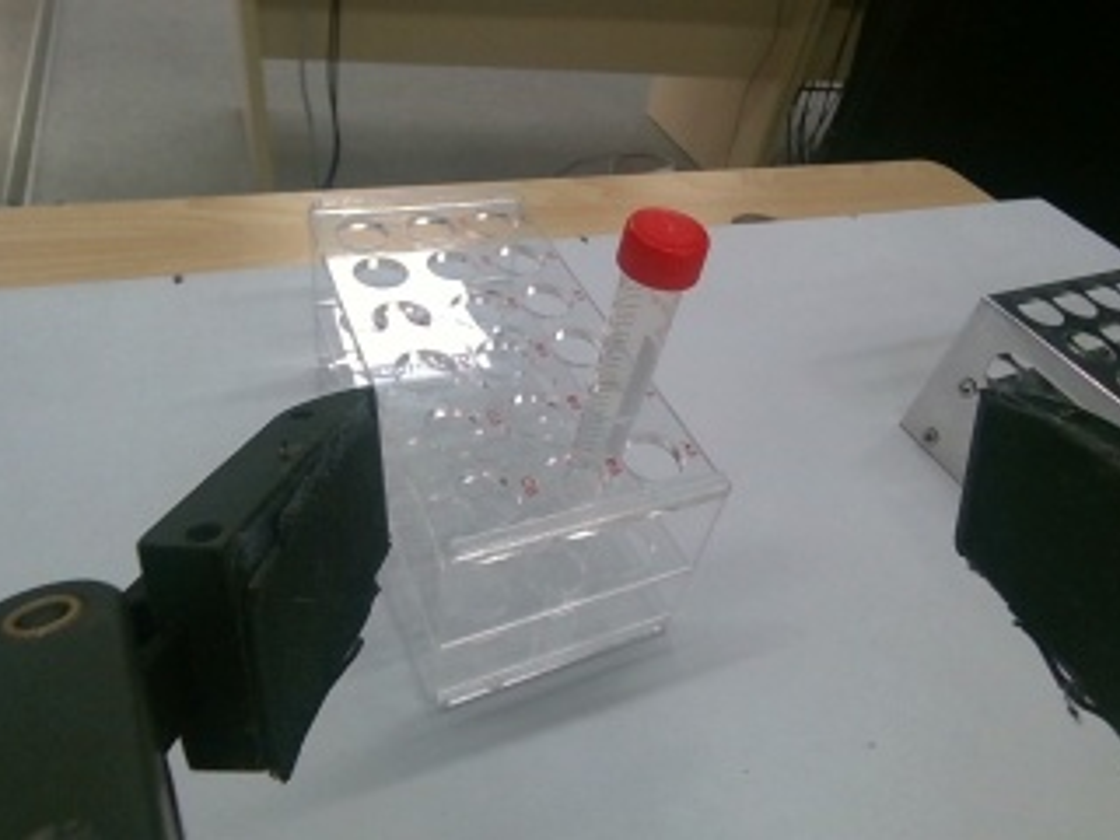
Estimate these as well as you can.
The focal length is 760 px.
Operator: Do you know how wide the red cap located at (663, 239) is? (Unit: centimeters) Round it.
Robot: approx. 2 cm
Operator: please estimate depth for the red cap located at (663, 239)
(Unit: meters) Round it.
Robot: approx. 0.18 m
